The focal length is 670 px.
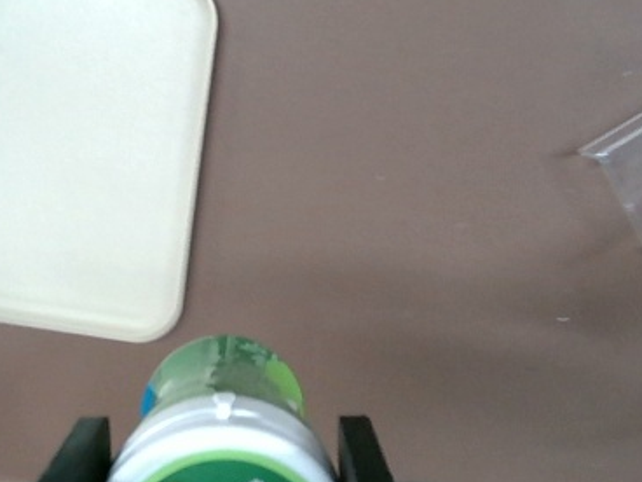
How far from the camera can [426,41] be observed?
47.0 centimetres

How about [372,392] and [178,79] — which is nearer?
[178,79]

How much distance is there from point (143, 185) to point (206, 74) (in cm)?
9.2

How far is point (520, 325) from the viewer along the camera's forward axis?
520mm

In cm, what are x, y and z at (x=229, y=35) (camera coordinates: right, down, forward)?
(-6.4, -14.4, 46.1)

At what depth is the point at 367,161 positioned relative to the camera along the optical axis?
48.6 centimetres

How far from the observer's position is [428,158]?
1.601ft

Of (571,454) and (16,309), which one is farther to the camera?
(571,454)

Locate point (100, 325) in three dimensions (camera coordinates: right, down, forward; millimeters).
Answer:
(-167, 64, 499)

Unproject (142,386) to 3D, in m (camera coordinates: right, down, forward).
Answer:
(-0.138, 0.112, 0.514)

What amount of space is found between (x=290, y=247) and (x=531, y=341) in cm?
19.6

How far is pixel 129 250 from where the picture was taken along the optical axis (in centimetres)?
48.9

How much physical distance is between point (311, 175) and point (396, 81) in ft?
0.29

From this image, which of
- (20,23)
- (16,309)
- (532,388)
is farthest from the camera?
(532,388)

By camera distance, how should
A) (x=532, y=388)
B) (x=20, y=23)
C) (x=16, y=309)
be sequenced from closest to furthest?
1. (x=20, y=23)
2. (x=16, y=309)
3. (x=532, y=388)

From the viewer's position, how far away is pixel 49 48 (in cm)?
45.4

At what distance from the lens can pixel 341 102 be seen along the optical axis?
0.47 meters

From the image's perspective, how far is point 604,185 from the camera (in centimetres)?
50.0

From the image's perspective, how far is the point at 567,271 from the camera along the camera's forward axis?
20.18 inches

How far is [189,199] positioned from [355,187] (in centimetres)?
12.0

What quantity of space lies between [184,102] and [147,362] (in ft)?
0.65

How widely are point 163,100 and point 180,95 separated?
1.3cm

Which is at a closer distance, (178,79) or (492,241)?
(178,79)
